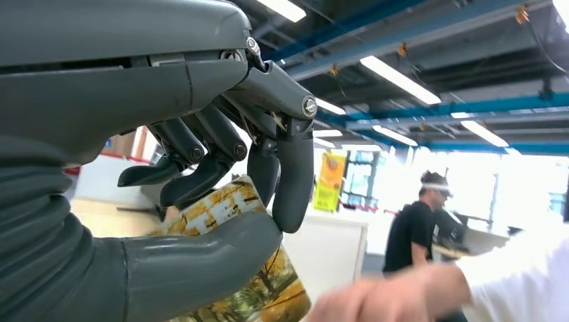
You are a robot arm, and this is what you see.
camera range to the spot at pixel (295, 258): 19 in.
